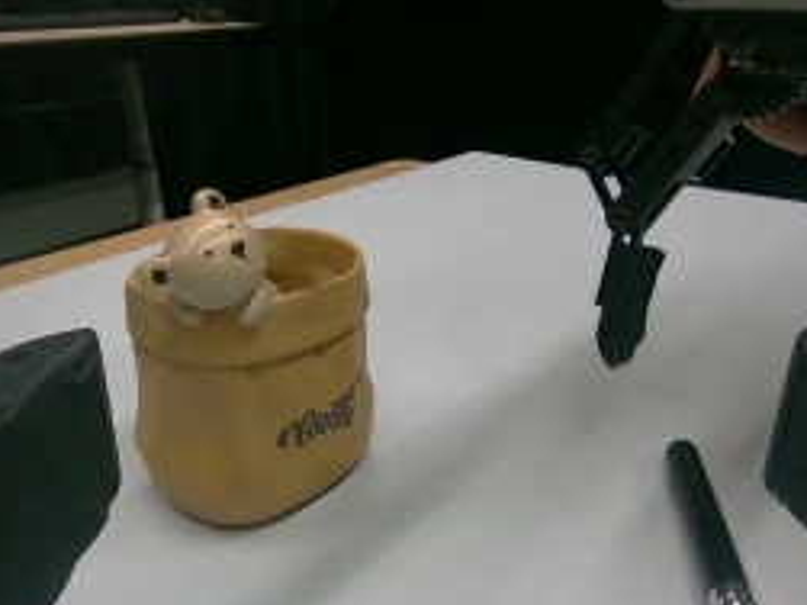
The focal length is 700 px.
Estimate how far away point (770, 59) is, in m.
0.19
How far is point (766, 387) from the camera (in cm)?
30.8
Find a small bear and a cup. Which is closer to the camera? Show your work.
Small bear: pixel (200, 265), depth ≈ 18.1 cm
Cup: pixel (249, 416), depth ≈ 21.1 cm
Comparison: 18.1 < 21.1
Closer: small bear
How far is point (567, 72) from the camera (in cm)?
115.3
